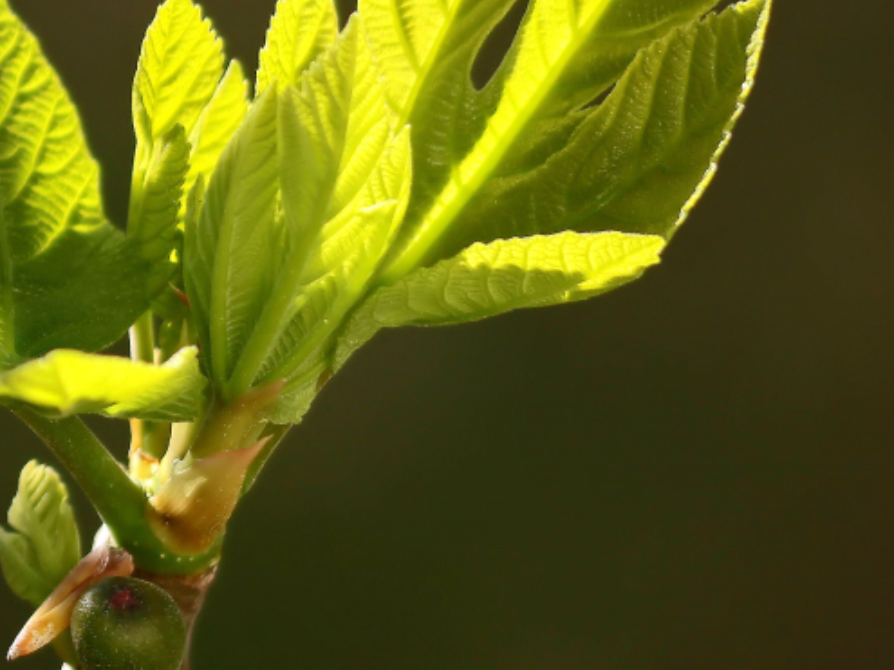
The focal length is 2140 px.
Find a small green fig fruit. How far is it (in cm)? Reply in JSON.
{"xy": [129, 638], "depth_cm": 17.1}
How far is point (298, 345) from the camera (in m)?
0.181
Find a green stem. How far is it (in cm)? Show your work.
Pixel: (112, 493)
Edges: (27, 410), (185, 575)
Size in the image = sqrt((185 - 27)^2 + (575 - 410)^2) = 228 px
Physical size ≈ 1.9 cm
Distance = focal length * physical size / size in the image = 2140 * 1.9 / 228 = 17.8 cm
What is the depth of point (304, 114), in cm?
17.0
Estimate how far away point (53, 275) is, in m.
0.184
